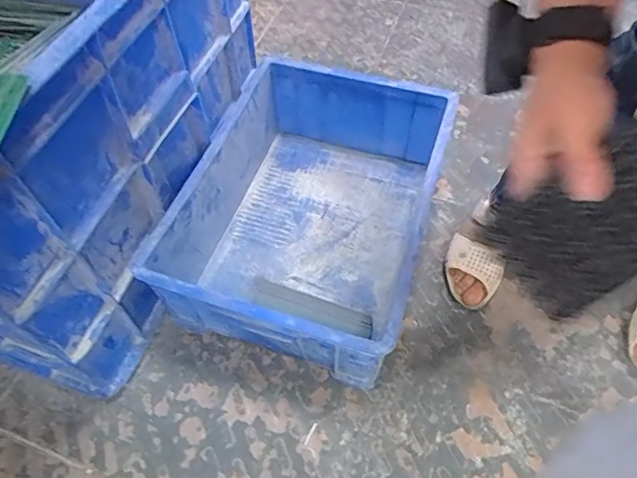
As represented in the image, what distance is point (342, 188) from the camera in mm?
898

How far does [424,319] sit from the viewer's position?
2.471 ft

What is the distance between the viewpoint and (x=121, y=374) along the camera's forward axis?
2.292ft

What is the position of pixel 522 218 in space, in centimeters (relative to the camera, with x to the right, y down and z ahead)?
(14.2, -1.4, 33.1)

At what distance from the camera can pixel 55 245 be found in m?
0.498

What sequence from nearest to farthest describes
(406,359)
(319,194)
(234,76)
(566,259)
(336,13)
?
(566,259)
(406,359)
(234,76)
(319,194)
(336,13)

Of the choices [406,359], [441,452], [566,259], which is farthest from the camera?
[406,359]

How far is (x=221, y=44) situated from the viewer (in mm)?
711

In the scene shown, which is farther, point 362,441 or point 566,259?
point 362,441

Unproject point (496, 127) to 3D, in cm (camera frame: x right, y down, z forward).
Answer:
(36.9, -23.2, 98.1)

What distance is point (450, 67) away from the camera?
1.097 meters

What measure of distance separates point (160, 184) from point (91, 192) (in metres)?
0.154

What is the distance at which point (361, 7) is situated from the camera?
1.239 m

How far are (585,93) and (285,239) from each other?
0.573 metres

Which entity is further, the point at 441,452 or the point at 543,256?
the point at 441,452

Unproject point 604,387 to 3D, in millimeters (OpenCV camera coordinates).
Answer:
(413, 214, 692)

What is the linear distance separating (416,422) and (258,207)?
457mm

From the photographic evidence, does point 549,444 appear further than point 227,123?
No

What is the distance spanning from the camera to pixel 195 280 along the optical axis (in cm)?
79.7

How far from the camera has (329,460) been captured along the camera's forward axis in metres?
0.646

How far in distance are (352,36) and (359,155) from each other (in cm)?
40.6

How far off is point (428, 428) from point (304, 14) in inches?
40.41

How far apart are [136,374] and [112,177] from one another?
31.7 cm
